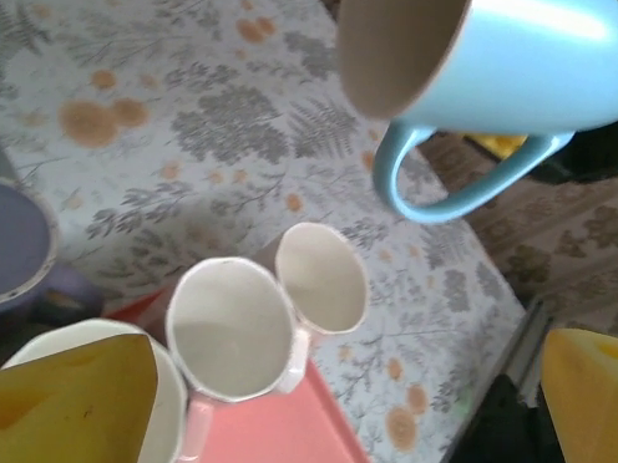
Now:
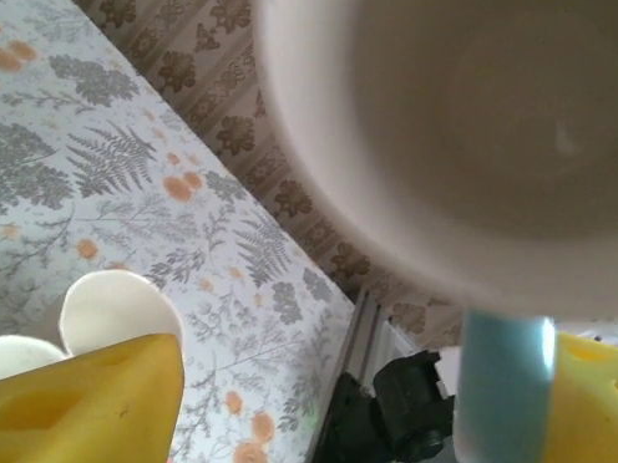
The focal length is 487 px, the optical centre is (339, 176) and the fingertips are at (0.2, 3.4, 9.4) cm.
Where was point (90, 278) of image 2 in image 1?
[302, 226]
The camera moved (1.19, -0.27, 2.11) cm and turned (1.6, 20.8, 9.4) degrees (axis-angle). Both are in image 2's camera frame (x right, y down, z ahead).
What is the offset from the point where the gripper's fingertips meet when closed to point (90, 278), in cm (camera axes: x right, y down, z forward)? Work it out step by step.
In image 1: (302, 226)
Lens distortion: small, but the point shifts too little to triangulate reliably
Depth: about 29.9 cm
Right of the camera: about -15.5 cm
Down from the camera: about 6.3 cm
Offset = (right, down, depth) - fingertips = (-15.5, 6.3, 29.9) - (0.2, 3.4, 9.4) = (-15.7, 2.9, 20.5) cm
Between the fingers? no
